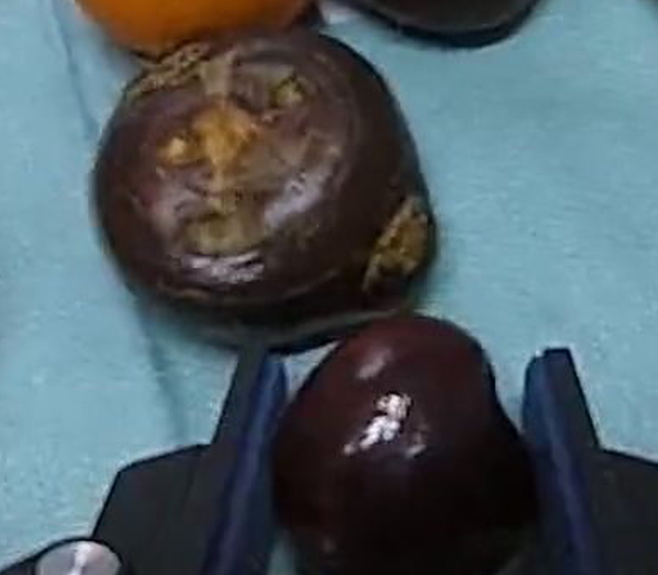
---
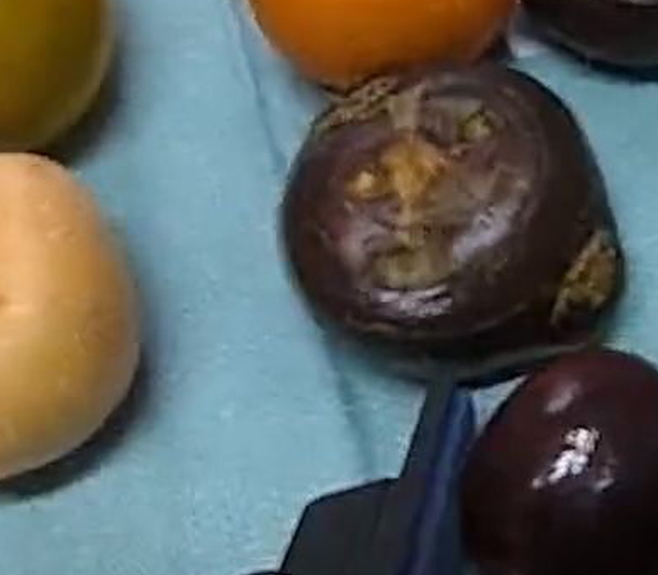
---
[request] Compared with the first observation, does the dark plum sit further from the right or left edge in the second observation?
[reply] left
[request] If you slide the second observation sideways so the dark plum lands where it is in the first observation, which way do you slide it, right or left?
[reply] left
